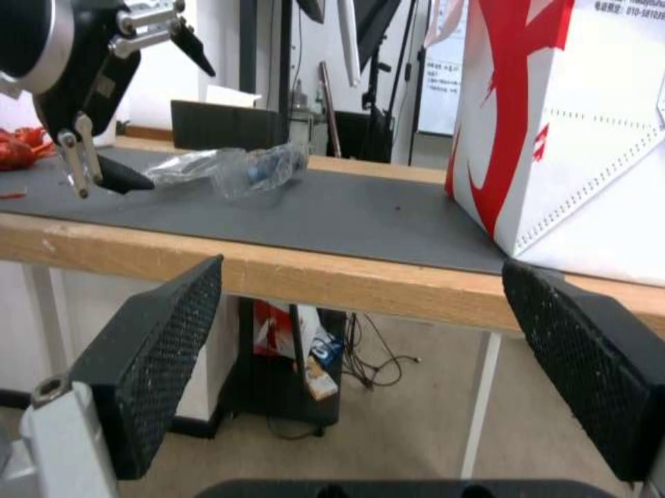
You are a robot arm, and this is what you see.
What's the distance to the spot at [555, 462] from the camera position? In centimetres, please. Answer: 123.9 cm
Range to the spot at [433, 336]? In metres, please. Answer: 1.863 m
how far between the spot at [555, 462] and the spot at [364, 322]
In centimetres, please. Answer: 96.4 cm
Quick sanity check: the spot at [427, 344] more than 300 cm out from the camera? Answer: no
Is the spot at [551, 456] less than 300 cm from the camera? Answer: yes
